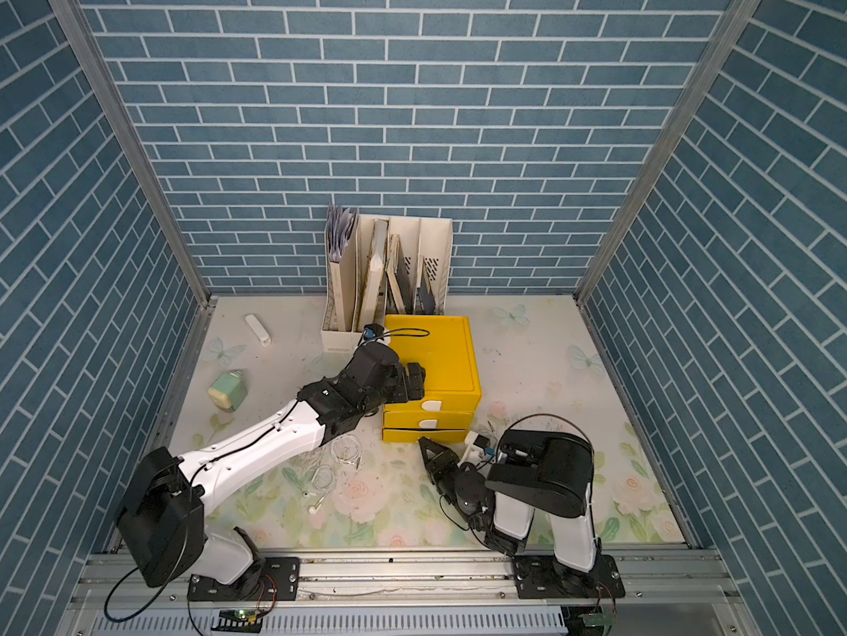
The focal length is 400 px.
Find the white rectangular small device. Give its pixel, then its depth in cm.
(264, 338), 109.5 cm
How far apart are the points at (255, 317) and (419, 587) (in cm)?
78.0
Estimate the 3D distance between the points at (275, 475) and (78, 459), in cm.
36.9
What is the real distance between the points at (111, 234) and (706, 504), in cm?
135.3
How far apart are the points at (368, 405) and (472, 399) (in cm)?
23.8
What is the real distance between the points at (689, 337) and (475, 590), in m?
0.68
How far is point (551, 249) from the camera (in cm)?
113.9
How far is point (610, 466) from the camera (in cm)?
89.8
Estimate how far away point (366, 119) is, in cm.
87.0
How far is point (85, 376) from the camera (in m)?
0.77
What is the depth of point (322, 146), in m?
0.91
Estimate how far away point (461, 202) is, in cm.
103.0
